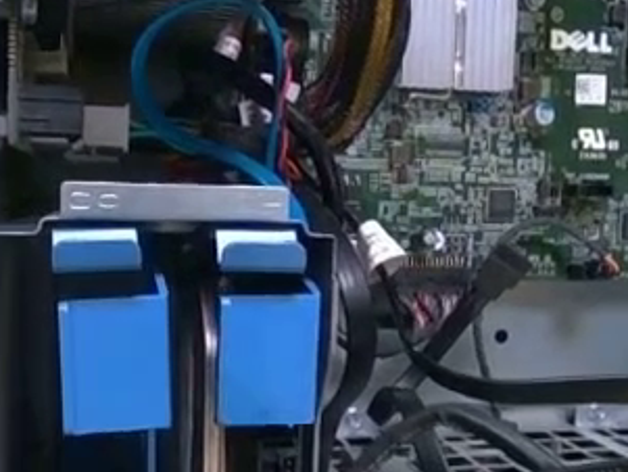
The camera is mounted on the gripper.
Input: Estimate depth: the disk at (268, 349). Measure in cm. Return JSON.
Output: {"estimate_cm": 16.1}
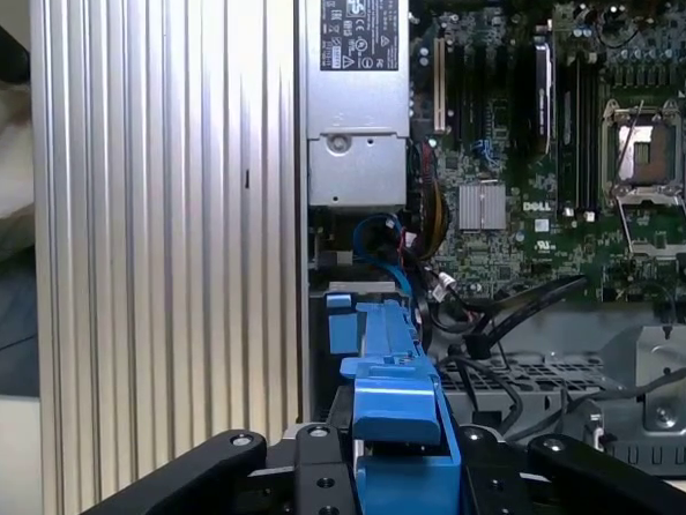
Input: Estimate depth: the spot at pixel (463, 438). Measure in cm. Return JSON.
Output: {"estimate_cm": 10.9}
